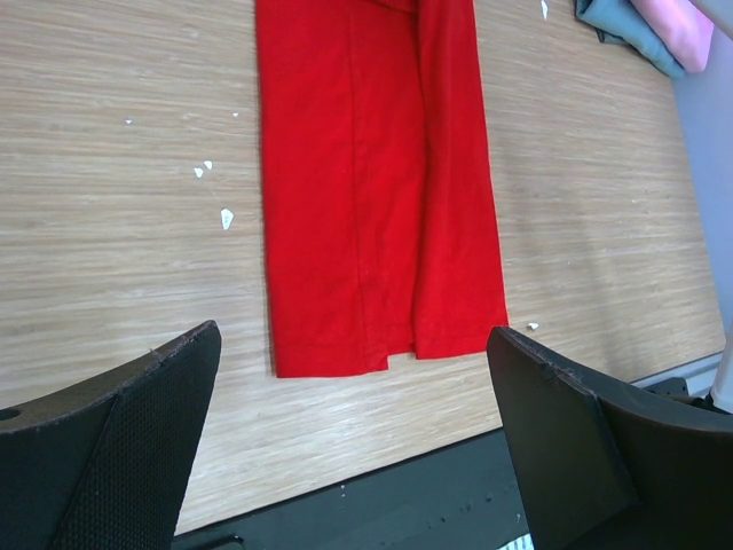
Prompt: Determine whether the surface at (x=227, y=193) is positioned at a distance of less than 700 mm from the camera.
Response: Yes.

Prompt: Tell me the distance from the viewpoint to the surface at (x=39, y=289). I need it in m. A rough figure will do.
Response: About 0.29 m.

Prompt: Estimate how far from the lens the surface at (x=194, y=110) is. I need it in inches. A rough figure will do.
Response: 14 in from the camera.

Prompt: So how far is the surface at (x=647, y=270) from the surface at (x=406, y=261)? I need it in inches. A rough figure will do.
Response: Somewhere around 16 in.

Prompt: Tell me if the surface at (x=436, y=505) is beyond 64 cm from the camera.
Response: No.

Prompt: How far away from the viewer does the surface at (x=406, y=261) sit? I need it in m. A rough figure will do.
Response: The surface at (x=406, y=261) sits about 0.43 m away.

